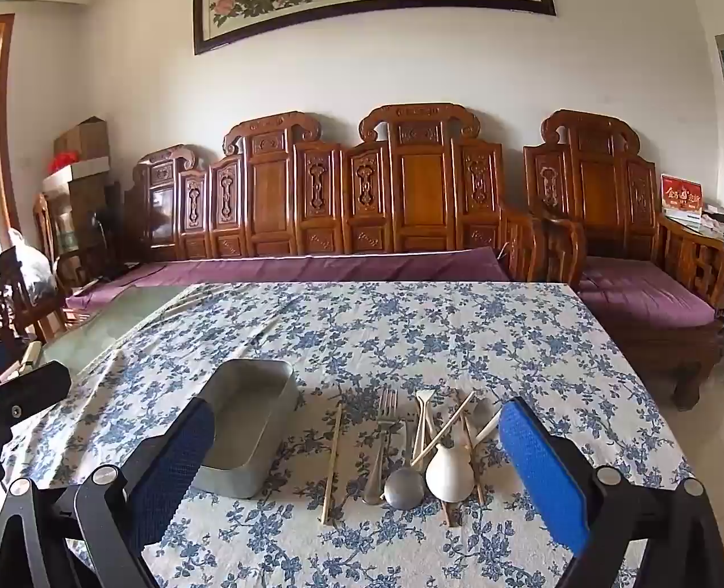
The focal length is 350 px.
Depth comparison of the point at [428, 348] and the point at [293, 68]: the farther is the point at [293, 68].
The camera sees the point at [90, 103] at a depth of 162.5 centimeters.
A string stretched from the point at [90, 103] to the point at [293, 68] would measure 162.2 centimeters.
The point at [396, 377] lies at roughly 52.7 centimeters from the camera.
